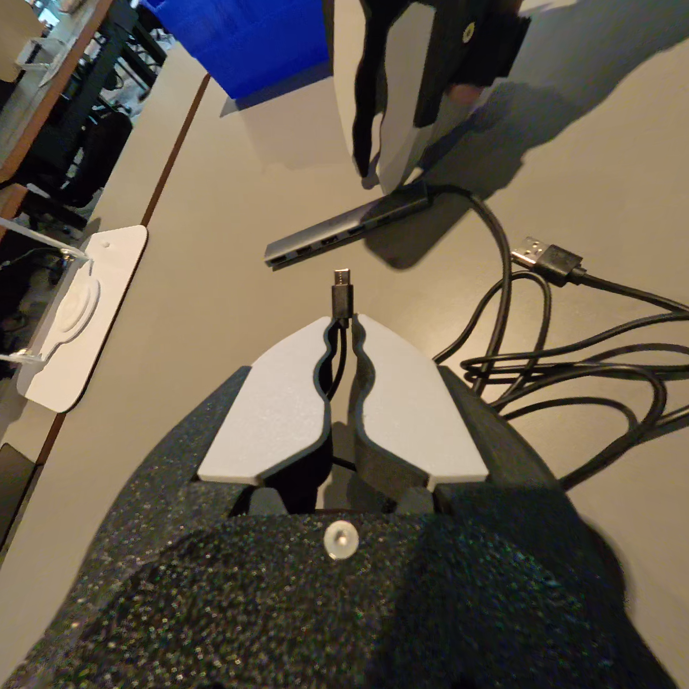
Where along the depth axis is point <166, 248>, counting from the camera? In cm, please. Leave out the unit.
31.6
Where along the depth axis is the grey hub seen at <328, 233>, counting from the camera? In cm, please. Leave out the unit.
20.6
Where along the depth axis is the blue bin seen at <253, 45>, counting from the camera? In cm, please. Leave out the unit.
28.6
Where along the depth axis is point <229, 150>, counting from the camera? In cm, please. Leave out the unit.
32.1
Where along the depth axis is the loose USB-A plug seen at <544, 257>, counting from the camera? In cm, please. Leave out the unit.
14.2
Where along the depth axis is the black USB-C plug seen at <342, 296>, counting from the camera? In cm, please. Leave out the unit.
13.8
